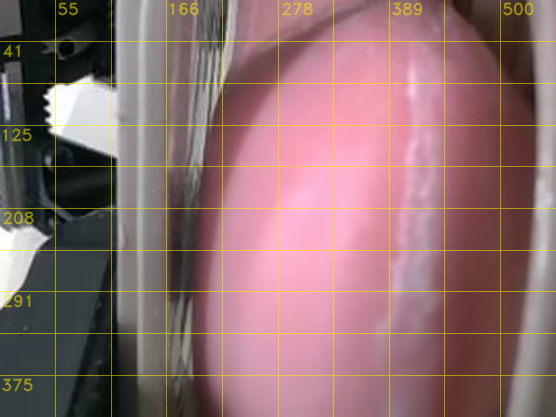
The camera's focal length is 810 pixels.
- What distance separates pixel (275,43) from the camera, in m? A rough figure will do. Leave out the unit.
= 0.06
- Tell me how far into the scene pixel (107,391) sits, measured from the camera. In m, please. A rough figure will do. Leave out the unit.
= 0.06
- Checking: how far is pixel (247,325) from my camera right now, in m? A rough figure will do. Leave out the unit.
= 0.06
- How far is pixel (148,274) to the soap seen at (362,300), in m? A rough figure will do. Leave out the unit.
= 0.02
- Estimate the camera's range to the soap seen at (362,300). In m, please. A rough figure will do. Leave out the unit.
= 0.05
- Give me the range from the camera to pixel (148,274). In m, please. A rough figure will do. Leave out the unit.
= 0.06
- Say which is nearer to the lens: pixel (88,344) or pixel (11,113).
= pixel (88,344)
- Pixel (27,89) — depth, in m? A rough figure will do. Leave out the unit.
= 0.15
